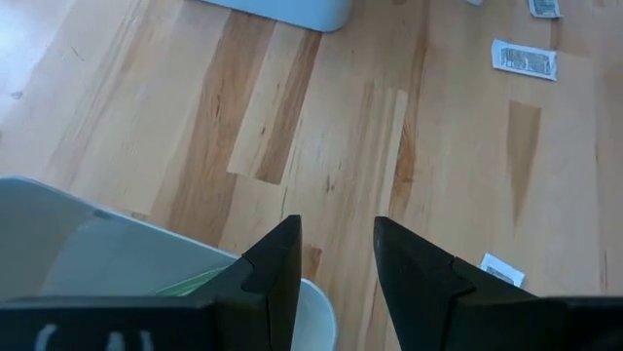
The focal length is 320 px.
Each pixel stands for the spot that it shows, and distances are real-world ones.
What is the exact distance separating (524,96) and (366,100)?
151 millimetres

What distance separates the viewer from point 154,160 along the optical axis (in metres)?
0.247

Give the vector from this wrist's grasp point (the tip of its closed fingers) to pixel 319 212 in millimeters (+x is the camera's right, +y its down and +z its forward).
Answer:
(-5, 7, 137)

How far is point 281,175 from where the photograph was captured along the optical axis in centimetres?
25.2

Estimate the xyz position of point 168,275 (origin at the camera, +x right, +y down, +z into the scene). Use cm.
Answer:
(-10.3, 6.8, 22.3)

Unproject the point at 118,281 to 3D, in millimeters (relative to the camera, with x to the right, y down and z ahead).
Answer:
(-137, 72, 219)

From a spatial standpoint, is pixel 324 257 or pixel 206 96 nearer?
pixel 324 257

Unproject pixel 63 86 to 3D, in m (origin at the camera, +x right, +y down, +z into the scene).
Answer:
(-0.207, -0.077, 0.259)

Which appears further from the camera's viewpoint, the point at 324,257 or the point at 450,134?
the point at 450,134

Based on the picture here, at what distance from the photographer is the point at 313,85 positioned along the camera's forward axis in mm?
277

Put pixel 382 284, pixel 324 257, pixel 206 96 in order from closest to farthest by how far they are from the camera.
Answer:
1. pixel 382 284
2. pixel 324 257
3. pixel 206 96

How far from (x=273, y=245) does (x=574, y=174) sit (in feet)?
1.010

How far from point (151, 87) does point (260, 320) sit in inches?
10.59

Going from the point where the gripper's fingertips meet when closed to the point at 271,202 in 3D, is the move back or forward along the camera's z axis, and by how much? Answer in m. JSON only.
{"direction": "forward", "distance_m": 0.136}

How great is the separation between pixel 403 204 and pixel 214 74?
194mm

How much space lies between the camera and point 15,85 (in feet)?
0.837

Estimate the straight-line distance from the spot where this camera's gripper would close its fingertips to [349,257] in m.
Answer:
0.136

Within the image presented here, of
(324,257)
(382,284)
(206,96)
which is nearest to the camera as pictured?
(382,284)

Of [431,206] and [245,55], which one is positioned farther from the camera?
[245,55]

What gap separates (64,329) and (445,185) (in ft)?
0.868

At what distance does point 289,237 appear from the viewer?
0.281 feet

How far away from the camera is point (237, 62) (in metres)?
0.277

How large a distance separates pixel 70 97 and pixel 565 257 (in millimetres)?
424

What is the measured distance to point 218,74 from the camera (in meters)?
0.273

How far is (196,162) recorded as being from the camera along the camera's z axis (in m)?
0.249

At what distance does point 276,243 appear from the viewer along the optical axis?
82 millimetres

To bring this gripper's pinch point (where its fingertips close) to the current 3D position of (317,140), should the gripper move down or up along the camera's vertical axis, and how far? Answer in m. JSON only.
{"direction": "up", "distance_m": 0.051}
